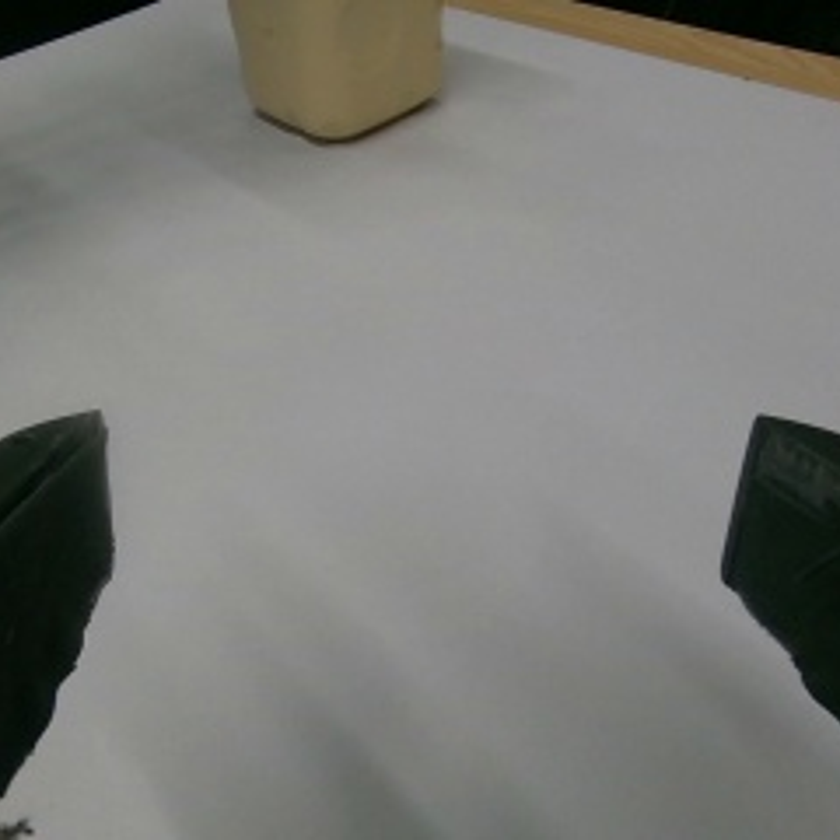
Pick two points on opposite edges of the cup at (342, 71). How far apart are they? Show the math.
True size: about 9.7 cm
Edge pixels: (243, 71), (442, 71)
Size in pixels = 442 - 243 = 199 px
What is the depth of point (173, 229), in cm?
33.0
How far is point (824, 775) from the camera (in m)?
0.15
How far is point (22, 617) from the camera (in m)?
0.07
